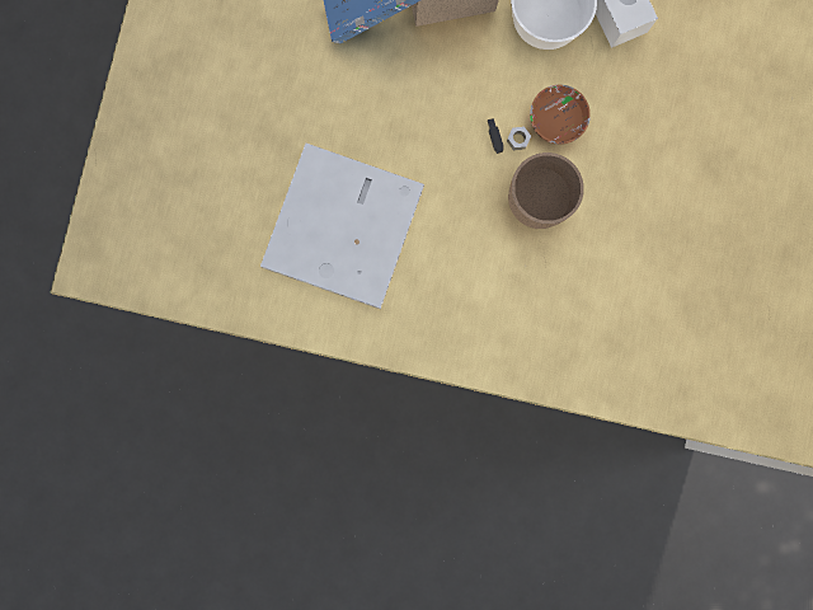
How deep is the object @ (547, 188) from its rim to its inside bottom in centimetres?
4.9 cm
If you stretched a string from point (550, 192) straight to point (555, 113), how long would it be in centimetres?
10.3 cm
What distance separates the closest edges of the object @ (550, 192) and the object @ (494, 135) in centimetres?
3.3 cm
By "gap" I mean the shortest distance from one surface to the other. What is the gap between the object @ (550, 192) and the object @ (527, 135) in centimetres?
2.3 cm
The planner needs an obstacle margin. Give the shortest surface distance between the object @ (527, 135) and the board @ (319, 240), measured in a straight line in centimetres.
12.1 cm
